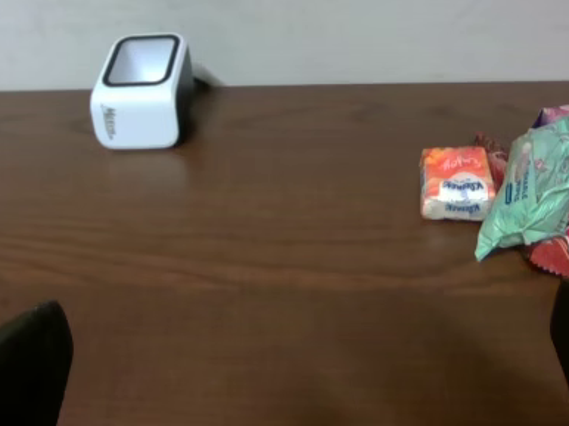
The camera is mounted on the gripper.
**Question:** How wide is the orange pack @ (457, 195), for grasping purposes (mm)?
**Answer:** Approx. 51 mm

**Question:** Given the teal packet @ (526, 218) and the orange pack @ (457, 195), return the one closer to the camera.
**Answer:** The teal packet

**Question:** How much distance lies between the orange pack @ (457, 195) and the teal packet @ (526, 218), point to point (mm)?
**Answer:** Approx. 59 mm

